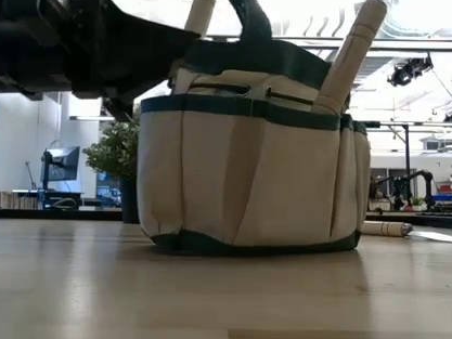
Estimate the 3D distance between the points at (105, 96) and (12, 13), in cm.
12.3
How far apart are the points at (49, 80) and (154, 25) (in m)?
0.088
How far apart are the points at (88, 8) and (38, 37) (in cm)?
5.2
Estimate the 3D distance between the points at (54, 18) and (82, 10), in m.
0.020
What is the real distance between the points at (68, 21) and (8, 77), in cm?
6.6
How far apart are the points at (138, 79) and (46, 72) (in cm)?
6.6
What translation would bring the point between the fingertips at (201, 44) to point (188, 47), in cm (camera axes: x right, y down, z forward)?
-0.9, 0.6, -1.2
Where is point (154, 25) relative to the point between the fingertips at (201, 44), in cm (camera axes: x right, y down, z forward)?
-3.3, -0.9, -1.4
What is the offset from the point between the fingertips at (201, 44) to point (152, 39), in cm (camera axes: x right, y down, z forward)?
-3.4, 0.2, -1.6
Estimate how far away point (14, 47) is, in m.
0.249
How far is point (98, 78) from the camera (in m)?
0.282
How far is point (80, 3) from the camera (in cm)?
23.3
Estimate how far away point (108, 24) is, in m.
0.248
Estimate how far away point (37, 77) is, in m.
0.259
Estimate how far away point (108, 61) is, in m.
0.236
